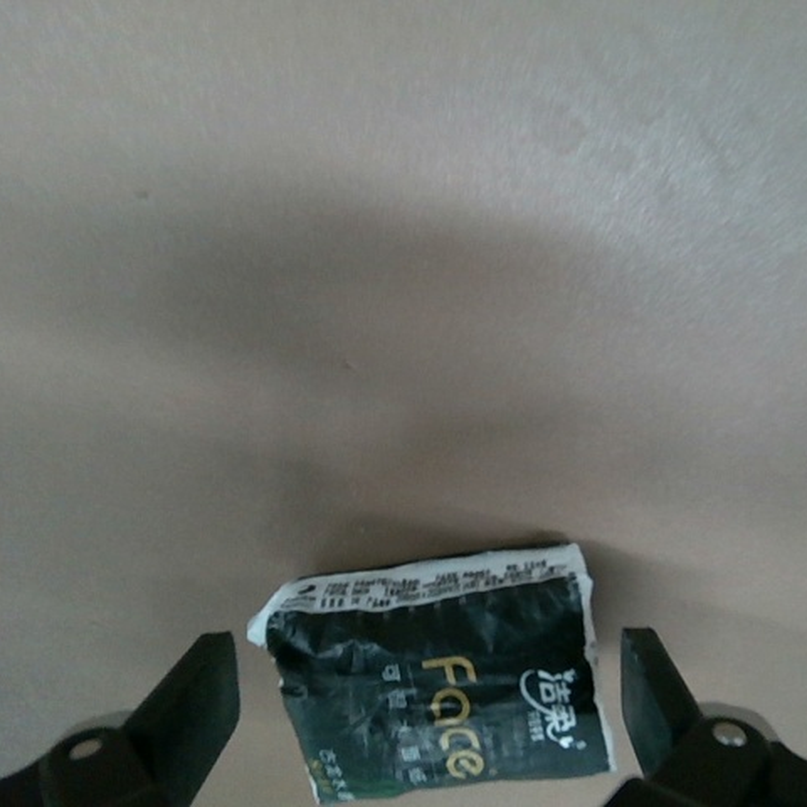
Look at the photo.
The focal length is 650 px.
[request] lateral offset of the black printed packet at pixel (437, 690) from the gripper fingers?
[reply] 0.3 centimeters right
